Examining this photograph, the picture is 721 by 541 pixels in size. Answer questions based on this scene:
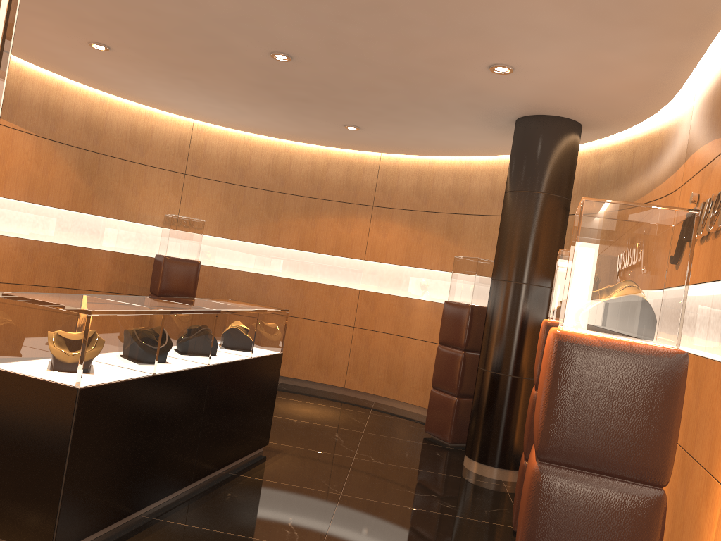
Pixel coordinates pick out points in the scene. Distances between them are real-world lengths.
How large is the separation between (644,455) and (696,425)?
1291 millimetres

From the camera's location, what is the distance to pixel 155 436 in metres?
3.66

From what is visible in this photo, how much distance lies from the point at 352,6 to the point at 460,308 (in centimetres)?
352

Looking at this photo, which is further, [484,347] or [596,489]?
[484,347]

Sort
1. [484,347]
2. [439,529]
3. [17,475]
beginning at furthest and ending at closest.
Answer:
[484,347], [439,529], [17,475]

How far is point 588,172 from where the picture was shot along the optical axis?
21.0ft

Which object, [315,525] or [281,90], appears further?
[281,90]

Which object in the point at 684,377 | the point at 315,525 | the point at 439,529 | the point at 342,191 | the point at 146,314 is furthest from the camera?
the point at 342,191

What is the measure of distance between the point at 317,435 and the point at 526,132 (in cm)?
351

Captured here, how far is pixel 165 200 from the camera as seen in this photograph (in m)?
8.14

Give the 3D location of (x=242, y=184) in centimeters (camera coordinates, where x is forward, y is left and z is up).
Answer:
(853, 161, 117)

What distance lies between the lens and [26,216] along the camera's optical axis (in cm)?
696

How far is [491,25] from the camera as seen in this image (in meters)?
3.99

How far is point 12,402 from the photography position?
10.0 ft

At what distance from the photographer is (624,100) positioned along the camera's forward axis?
4.97 metres

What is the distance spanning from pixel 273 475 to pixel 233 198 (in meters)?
4.65

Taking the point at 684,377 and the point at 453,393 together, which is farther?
the point at 453,393

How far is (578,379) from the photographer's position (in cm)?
225

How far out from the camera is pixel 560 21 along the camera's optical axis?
3.80 m

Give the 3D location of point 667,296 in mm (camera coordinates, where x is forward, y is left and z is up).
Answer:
(2227, -1096, -92)

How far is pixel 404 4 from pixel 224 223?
16.9ft

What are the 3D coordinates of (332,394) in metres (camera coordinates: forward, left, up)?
(8.43, 0.38, -1.67)

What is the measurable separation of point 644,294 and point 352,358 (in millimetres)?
6398
